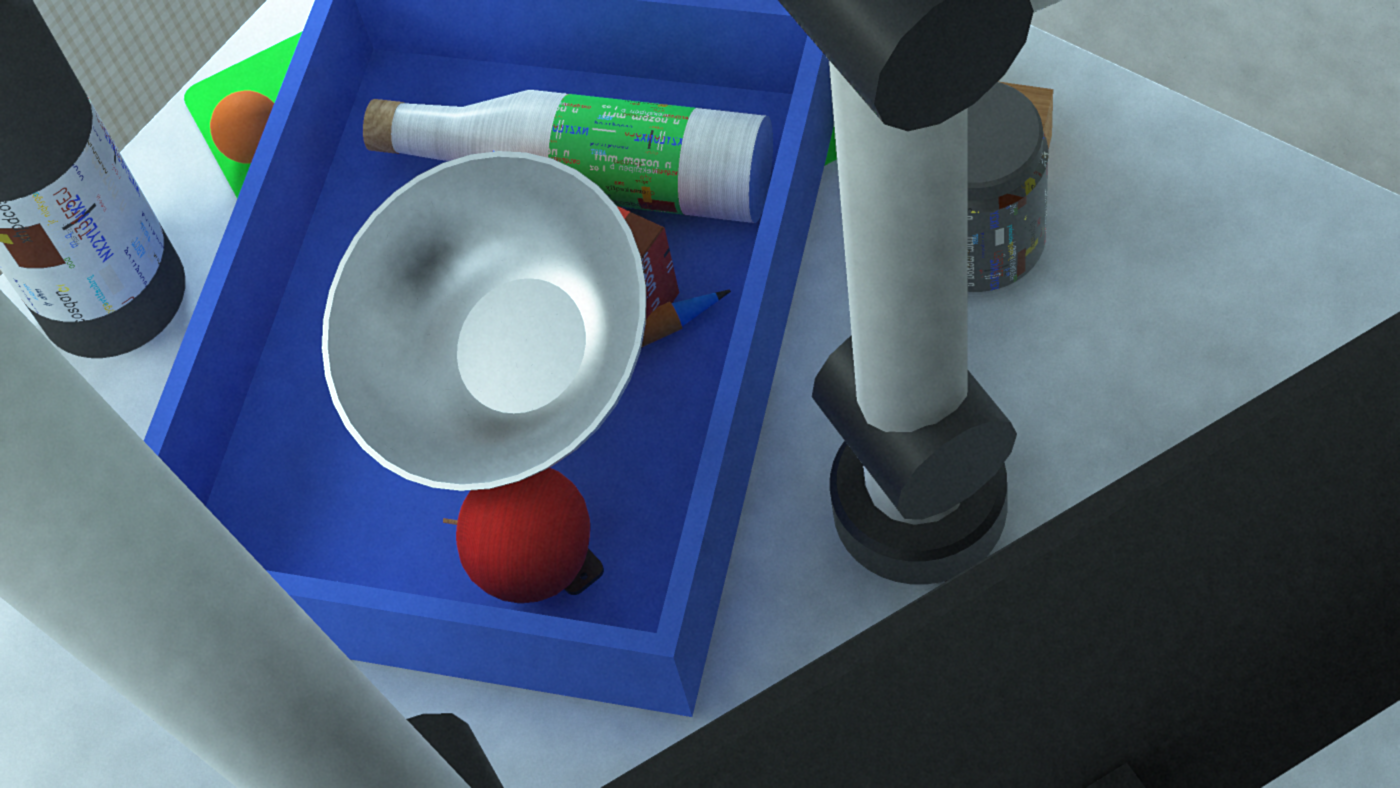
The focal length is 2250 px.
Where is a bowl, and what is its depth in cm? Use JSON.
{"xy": [484, 321], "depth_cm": 118.1}
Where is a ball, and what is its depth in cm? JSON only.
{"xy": [240, 124], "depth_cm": 130.5}
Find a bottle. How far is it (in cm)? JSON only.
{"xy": [601, 146], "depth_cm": 124.1}
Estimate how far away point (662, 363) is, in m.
1.23
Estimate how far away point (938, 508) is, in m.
1.09
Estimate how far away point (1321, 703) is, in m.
0.89
